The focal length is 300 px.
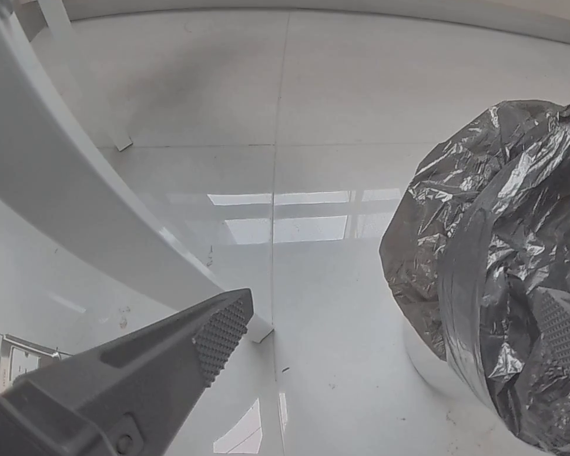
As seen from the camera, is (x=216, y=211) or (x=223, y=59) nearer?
(x=216, y=211)

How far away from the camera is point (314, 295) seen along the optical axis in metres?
0.384

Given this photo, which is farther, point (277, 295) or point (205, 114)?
point (205, 114)

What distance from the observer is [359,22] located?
0.642 m

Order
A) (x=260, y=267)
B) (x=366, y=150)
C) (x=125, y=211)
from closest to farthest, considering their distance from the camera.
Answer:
(x=125, y=211) → (x=260, y=267) → (x=366, y=150)

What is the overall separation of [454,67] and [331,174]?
424 millimetres

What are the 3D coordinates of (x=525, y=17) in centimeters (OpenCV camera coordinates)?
(68.4, -60.7, 55.6)

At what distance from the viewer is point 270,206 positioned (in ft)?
1.452

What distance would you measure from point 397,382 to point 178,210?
0.358 m

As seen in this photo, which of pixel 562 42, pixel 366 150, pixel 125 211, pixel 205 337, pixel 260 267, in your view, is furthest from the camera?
pixel 562 42

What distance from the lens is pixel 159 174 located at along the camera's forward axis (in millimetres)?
482

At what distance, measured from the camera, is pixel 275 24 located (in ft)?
2.128

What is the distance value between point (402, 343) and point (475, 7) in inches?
33.84

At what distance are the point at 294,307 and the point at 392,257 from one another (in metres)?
0.247

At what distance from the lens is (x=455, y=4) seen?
578mm

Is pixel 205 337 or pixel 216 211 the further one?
pixel 216 211

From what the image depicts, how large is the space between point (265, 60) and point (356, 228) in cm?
41.0

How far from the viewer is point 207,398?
1.144 feet

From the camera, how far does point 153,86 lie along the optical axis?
0.573m

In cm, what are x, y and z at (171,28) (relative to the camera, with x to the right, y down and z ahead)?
(-31.4, -46.2, 66.4)

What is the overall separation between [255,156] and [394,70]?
352mm

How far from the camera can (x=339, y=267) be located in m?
0.397

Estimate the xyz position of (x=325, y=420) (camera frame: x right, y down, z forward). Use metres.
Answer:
(0.030, 0.213, 0.323)
